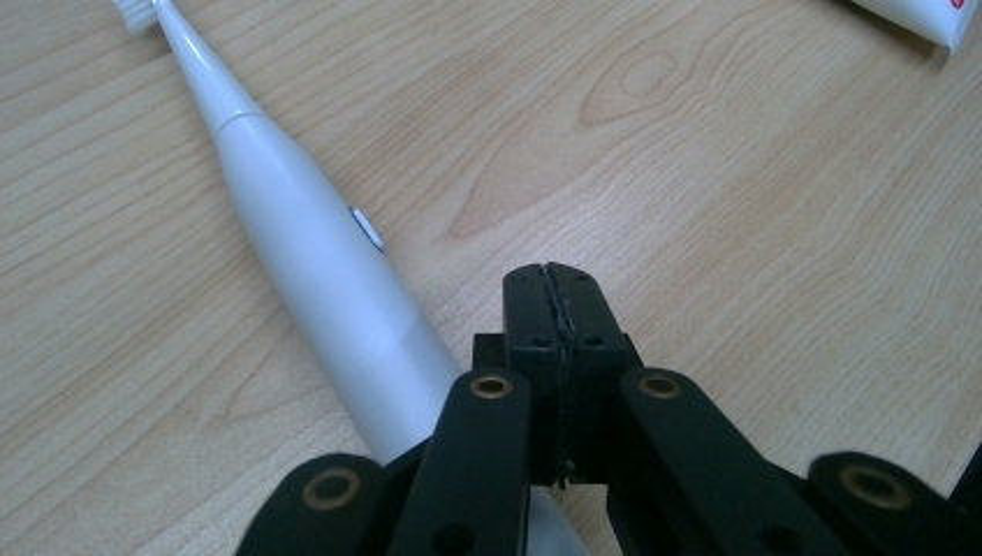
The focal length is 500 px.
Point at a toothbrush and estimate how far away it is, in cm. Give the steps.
Position in the image: (309, 262)
Opposite edges: (248, 233), (331, 185)
Size in pixels = √((331 − 248)² + (233 − 185)²) = 96 px
Real size ≈ 2.4 cm
Distance = focal length × real size / size in pixels = 500 × 2.4 / 96 = 12.5 cm
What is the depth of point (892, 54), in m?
0.18
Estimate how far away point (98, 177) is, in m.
0.14
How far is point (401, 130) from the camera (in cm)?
15.1
